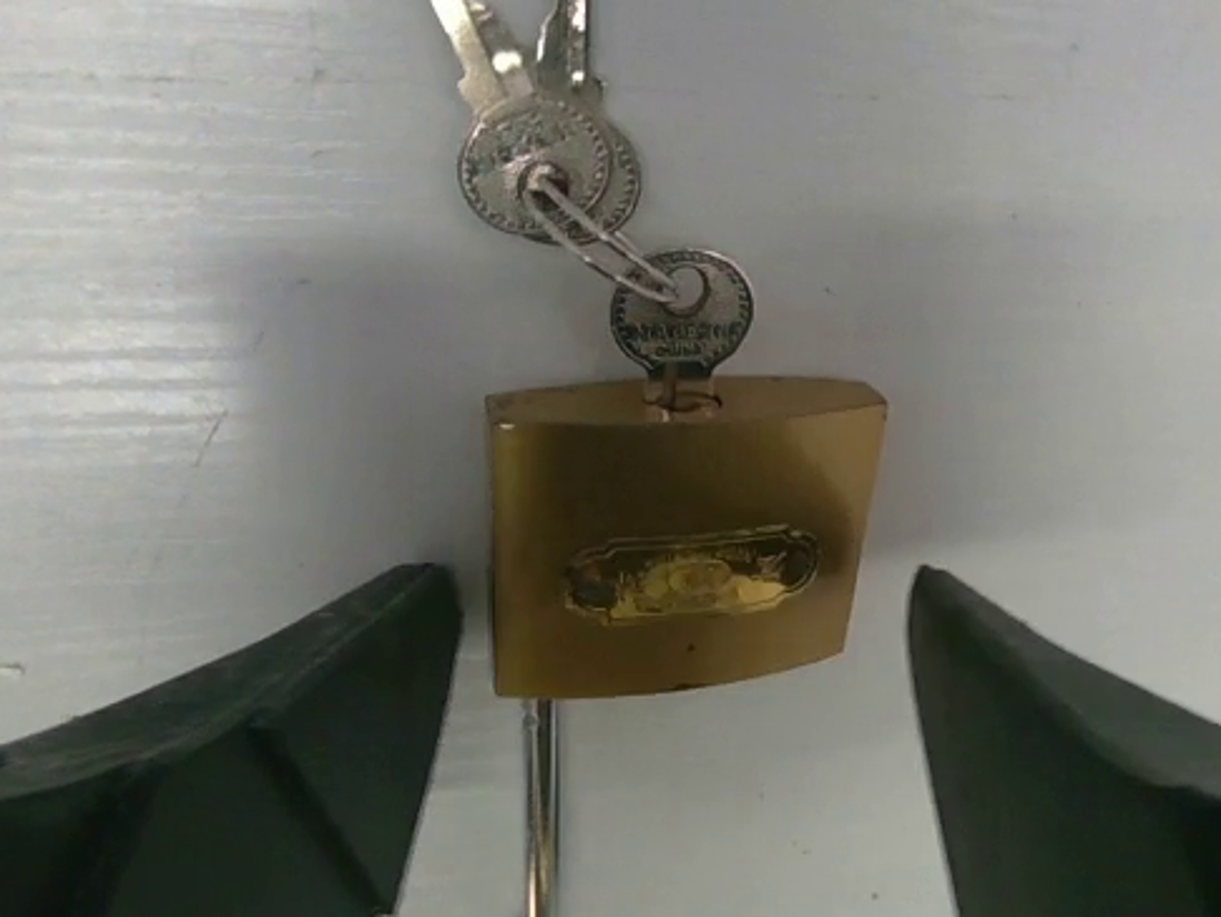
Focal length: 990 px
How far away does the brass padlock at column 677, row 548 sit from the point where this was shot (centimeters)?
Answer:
13.6cm
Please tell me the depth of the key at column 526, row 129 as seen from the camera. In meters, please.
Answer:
0.123m
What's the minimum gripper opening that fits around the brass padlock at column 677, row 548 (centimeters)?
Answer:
5.3cm
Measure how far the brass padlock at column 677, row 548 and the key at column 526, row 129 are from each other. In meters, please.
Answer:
0.058m
